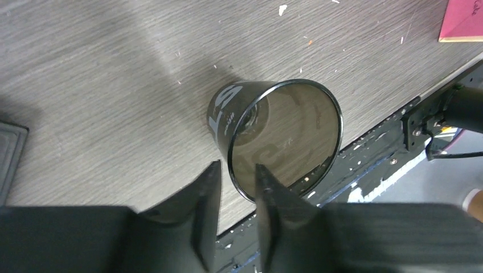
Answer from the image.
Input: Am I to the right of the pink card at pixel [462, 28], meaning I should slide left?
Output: No
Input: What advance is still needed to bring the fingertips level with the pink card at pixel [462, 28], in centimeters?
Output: About 22.7 centimeters along the axis.
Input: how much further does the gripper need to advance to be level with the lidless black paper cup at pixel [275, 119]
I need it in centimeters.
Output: About 7.5 centimeters.
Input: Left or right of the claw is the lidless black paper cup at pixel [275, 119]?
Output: Looks like right.
